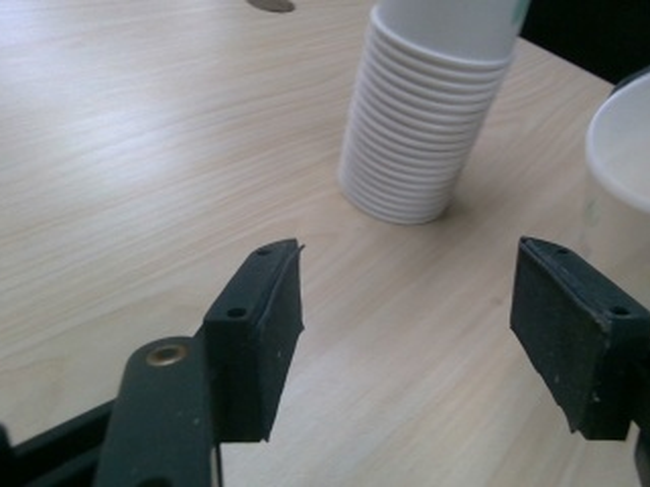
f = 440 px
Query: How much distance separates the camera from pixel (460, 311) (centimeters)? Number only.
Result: 22.2
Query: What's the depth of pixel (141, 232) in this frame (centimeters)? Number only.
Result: 22.9
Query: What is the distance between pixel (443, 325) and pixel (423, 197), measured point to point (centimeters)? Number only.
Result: 7.4
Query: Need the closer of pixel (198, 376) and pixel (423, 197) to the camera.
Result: pixel (198, 376)
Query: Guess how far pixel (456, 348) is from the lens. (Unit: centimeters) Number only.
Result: 20.6
